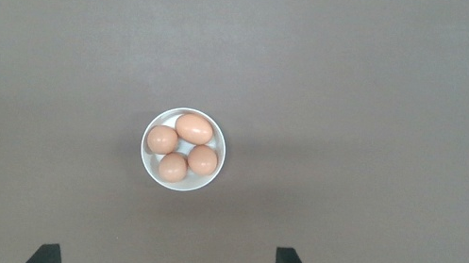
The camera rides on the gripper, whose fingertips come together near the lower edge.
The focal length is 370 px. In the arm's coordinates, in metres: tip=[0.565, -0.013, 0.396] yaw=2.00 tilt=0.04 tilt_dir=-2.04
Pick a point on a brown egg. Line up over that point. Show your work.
Brown egg: at (194, 128)
Going straight down, the gripper lands at: (192, 143)
Offset right in the image ≈ 0.004 m
Offset up in the image ≈ 0.021 m
Image right, in the arm's axes = (cos(yaw), sin(yaw)) = (cos(2.00), sin(2.00)) = (-0.416, 0.909)
Image up, in the arm's axes = (-sin(yaw), cos(yaw)) = (-0.909, -0.416)
Move = offset right × image right + offset up × image up = 0.004 × (-0.416, 0.909) + 0.021 × (-0.909, -0.416) = (-0.021, -0.005) m
New position = tip + move = (0.565, -0.013) + (-0.021, -0.005) = (0.544, -0.018) m
Length of the move = √((-0.021)² + (-0.005)²) = 0.022 m
Already lined up (within 0.02 m)? 0.022 ≥ 0.02, so no
